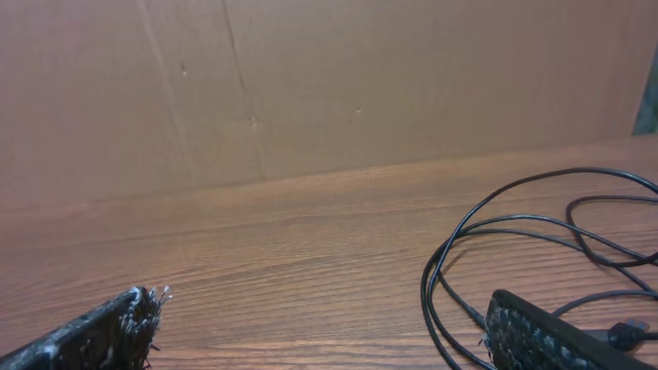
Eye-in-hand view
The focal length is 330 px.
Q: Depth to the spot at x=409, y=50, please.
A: 54.6 cm
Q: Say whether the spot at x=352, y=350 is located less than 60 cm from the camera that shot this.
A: Yes
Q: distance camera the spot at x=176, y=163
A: 65.4 cm
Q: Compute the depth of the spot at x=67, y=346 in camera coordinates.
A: 6.2 cm
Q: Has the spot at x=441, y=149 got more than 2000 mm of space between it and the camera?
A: No
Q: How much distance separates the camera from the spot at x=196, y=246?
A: 48.0 cm
